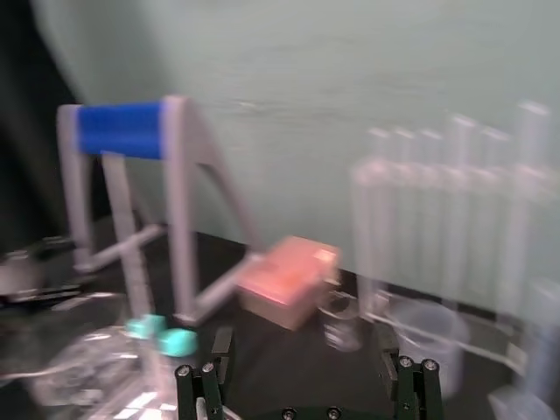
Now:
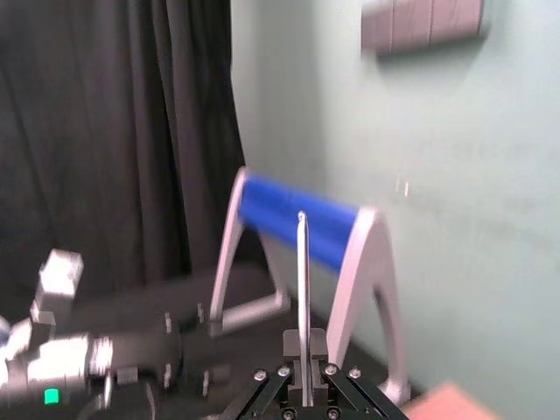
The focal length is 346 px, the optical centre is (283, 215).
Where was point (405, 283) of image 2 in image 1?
[269, 189]
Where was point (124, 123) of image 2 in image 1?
out of view
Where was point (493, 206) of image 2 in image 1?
[313, 97]
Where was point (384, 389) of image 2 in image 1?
[248, 260]
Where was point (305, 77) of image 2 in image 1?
[127, 12]
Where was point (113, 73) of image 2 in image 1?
out of view
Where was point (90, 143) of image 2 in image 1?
out of view
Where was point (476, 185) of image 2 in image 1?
[296, 82]
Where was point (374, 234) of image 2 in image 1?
[184, 114]
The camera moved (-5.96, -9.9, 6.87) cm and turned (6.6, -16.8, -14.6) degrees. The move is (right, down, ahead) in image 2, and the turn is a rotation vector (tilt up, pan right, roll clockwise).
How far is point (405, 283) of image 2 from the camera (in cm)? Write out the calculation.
Same point in image 1: (269, 189)
Lens distortion: small
Corrected for the turn = (269, 189) rotated by (-6.6, 16.8, 14.6) degrees = (373, 239)
Disparity in y = 239 - 283 = -44 px
Pixels from centre = 239 - 215 = 24 px
Depth = (focal length · move down - pixels from centre · move ahead) / disparity = (346 · (-9.9) - 24 · 6.87) / (-44) = (-3425.4 - 164.88) / (-44) = -3590.28 / (-44) = 81.6 cm
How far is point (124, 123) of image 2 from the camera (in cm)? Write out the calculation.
Same point in image 1: out of view, so can't triangulate
Depth by eye ≈ 103.6 cm
